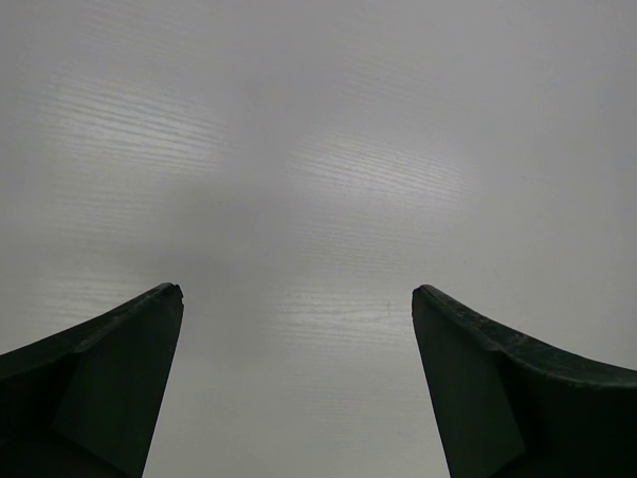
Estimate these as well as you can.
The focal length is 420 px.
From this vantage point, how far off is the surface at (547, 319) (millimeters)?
Approx. 392 millimeters
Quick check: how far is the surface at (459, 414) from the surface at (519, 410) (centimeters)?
Approx. 3.2 centimeters
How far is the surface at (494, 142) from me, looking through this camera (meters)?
Approx. 0.346 meters
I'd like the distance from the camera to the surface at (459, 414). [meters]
Approx. 0.104 meters
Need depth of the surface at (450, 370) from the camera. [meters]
Approx. 0.112 meters
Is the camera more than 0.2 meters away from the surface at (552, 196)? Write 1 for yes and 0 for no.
1
